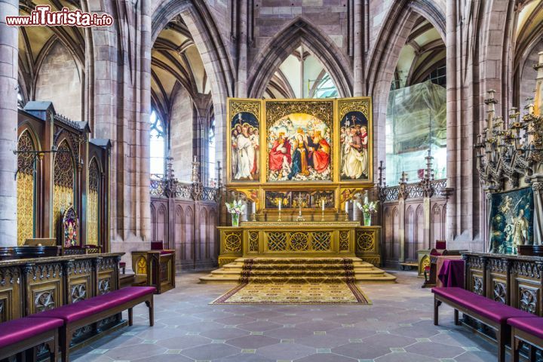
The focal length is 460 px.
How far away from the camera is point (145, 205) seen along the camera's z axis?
11281mm

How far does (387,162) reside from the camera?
2327 cm

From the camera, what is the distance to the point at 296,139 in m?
12.7

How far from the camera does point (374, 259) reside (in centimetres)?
1210

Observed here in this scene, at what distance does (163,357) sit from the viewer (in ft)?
14.5

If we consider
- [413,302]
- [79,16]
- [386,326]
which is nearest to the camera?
[386,326]

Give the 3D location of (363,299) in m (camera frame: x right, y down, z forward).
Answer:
(1.56, 2.01, 7.84)

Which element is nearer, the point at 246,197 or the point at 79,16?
the point at 79,16

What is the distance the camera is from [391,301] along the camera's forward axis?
304 inches

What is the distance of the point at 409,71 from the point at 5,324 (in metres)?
21.6

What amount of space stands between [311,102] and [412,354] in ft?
29.7

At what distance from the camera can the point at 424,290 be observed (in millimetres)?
9133

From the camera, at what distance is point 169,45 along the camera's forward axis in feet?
66.3

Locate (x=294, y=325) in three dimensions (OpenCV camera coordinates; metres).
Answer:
(0.29, 1.84, 5.86)

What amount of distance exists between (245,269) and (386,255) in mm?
6021

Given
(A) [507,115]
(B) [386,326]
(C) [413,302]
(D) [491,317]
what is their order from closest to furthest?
(D) [491,317] < (B) [386,326] < (C) [413,302] < (A) [507,115]

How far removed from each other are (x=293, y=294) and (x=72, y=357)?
462cm

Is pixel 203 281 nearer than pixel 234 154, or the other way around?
pixel 203 281

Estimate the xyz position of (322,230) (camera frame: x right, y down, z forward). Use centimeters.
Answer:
(130, 126, 1175)

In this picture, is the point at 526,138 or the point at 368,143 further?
the point at 368,143

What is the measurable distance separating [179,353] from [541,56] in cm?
696

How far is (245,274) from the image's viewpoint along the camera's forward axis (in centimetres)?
1070

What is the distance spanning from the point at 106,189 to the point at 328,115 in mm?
6131
